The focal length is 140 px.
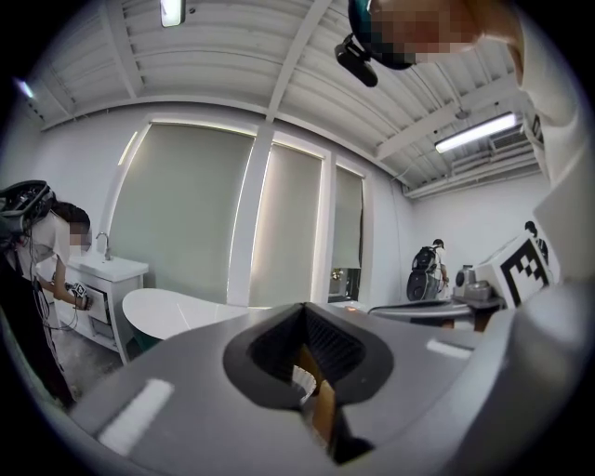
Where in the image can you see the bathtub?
(176, 311)

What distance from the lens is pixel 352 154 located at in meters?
1.904

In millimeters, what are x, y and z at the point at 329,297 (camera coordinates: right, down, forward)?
(418, 914, 1915)

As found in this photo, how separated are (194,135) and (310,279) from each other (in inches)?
87.78

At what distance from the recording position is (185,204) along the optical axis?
3.786 feet

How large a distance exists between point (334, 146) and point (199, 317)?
8.165 feet

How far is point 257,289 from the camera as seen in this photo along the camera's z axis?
1409 mm

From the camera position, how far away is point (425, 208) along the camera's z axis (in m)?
2.280

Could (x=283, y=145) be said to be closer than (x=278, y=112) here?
No

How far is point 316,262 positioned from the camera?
1.684 metres

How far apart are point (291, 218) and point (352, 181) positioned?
1.261 metres

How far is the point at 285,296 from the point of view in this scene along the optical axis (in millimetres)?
1528

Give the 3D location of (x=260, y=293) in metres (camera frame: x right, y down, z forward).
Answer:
(-0.431, 0.628, 1.417)

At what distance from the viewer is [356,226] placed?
2080 millimetres

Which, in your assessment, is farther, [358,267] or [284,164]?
[358,267]

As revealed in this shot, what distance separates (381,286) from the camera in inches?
76.50

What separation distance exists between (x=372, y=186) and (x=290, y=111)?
161.3 cm

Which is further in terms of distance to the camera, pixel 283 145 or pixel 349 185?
pixel 349 185
